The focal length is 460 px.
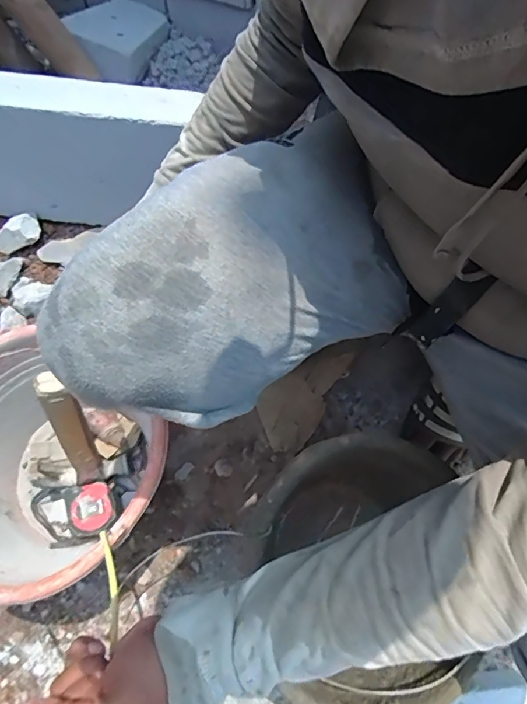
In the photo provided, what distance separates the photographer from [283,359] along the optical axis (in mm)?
357

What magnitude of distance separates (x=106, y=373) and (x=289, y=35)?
14.33 inches

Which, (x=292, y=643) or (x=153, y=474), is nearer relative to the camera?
(x=292, y=643)

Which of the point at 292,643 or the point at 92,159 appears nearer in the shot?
the point at 292,643

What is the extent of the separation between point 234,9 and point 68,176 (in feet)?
1.746

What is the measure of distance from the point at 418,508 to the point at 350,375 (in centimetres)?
43.3

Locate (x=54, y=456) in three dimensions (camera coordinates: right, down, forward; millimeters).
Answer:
(-288, 144, 637)

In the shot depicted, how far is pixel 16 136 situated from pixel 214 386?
0.543 meters

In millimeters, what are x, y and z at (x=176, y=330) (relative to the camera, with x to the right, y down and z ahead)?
(-55, -14, 293)

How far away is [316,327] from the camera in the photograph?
1.223ft

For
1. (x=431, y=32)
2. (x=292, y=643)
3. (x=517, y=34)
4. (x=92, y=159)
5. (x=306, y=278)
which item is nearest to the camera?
(x=517, y=34)

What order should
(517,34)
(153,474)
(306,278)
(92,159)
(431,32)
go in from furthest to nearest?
(92,159), (153,474), (306,278), (431,32), (517,34)

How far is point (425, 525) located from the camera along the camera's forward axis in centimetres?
29.0

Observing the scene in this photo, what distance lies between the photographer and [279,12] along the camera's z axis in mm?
416

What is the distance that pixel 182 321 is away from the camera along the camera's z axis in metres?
0.294

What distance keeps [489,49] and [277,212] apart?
0.171 meters

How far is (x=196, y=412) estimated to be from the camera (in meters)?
0.346

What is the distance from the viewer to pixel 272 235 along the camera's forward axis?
0.334 metres

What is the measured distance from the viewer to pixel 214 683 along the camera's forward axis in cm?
28.3

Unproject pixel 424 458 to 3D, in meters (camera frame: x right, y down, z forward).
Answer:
(0.179, 0.119, 0.516)

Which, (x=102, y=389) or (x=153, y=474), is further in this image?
(x=153, y=474)

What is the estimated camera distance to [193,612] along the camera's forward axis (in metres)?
0.316

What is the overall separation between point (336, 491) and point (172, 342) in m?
0.470
